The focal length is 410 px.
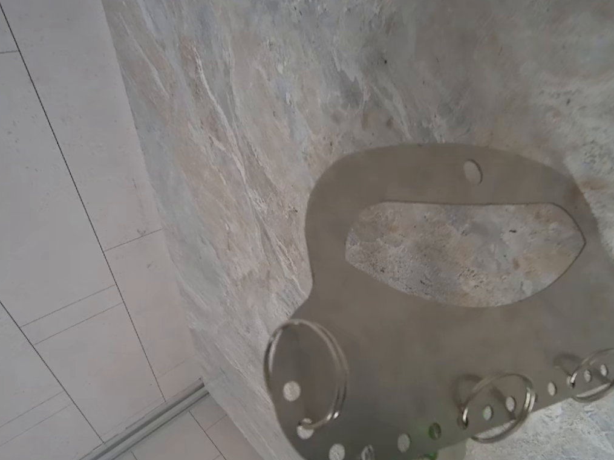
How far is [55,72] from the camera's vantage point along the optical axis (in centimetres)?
48.8

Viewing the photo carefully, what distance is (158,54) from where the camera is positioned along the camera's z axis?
1.310 feet

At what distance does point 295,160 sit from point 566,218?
187 mm

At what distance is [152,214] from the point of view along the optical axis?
0.629 meters

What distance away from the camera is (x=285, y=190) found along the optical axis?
1.068 feet

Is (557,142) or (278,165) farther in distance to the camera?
(278,165)

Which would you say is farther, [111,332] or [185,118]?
[111,332]

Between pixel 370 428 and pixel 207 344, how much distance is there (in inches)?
25.11

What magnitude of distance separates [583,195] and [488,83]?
5.8cm

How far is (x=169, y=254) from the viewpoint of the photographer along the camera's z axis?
2.246ft

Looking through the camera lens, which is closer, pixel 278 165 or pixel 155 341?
pixel 278 165

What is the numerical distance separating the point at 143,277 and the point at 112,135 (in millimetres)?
212

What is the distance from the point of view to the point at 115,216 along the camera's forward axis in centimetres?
59.8

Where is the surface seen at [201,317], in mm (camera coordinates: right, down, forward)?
(-155, 128, 644)

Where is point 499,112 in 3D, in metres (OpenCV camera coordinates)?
(0.081, -0.046, 0.170)

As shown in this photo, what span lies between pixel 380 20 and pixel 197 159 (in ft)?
0.855

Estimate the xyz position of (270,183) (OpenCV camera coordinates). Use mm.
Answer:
(-26, -31, 337)

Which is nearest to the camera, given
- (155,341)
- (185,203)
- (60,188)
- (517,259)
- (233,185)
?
(517,259)

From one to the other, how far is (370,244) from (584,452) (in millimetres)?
169

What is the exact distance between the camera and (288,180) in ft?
1.040

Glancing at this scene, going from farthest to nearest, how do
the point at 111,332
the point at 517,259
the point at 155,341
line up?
1. the point at 155,341
2. the point at 111,332
3. the point at 517,259

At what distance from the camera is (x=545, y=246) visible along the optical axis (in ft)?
0.555

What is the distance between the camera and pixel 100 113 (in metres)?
0.528
